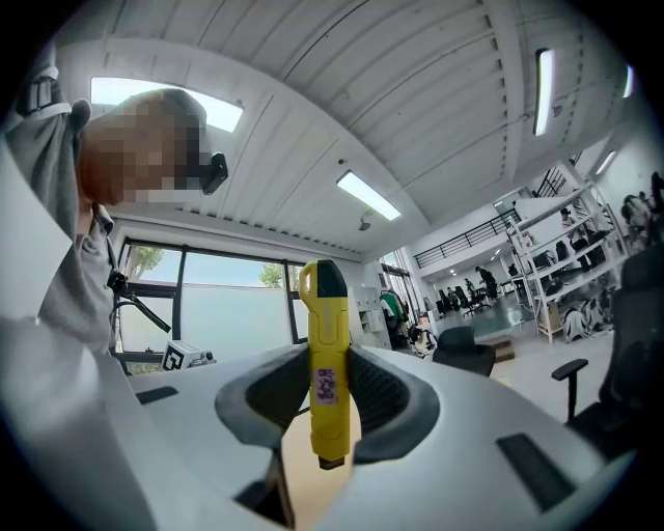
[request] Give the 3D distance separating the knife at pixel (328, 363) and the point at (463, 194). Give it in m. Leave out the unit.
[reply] 3.671
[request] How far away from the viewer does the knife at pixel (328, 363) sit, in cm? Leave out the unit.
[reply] 9.9
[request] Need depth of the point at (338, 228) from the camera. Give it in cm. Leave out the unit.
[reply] 287.5
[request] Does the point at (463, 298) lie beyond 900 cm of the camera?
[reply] no
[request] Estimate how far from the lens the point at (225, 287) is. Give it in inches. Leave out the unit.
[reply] 84.0
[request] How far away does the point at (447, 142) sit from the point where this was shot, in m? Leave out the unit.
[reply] 1.361
